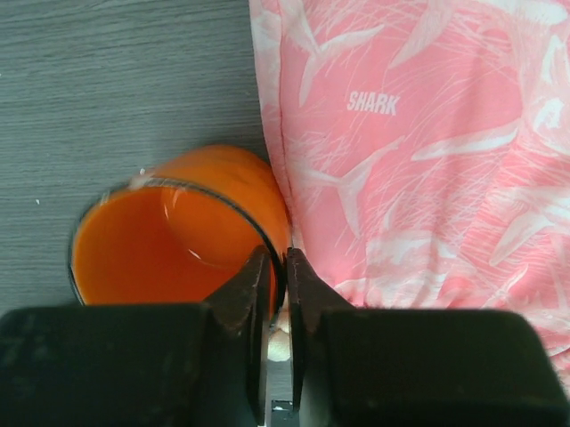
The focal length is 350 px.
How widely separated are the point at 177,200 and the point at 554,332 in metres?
0.210

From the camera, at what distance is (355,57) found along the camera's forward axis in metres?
0.139

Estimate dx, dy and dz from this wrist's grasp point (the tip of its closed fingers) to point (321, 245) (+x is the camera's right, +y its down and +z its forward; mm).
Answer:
(20, -2, 17)

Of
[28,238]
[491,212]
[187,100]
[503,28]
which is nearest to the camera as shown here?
[503,28]

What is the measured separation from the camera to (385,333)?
33 mm

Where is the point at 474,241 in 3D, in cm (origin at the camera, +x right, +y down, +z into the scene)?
(9.2, 1.4, 16.9)

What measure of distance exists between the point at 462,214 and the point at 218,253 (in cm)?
12.9

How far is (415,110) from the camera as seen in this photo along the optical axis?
151 millimetres

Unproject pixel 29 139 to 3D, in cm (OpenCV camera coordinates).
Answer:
(-15.9, -4.6, 21.3)

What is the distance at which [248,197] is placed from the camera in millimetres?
140

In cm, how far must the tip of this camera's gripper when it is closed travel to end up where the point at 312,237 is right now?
2.4

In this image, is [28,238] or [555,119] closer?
[555,119]

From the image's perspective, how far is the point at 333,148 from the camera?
0.503 feet

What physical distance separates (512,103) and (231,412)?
154mm

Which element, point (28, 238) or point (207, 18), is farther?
point (28, 238)

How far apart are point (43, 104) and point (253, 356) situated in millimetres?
210

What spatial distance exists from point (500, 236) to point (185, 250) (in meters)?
0.165

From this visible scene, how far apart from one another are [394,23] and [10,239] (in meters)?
0.278

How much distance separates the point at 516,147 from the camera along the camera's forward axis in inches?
6.07

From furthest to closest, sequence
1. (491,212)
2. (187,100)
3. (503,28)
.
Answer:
(187,100) > (491,212) > (503,28)

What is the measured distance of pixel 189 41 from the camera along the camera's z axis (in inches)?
7.18

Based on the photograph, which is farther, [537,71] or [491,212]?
[491,212]

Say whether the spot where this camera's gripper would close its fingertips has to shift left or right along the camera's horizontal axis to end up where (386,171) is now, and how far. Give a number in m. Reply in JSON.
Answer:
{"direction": "right", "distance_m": 0.048}

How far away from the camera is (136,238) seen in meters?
0.170

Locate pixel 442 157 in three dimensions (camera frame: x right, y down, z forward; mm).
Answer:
(70, -25, 155)

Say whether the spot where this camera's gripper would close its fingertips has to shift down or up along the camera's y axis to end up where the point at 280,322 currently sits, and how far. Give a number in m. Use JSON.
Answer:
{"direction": "down", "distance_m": 0.041}

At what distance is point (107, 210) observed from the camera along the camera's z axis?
5.60 inches
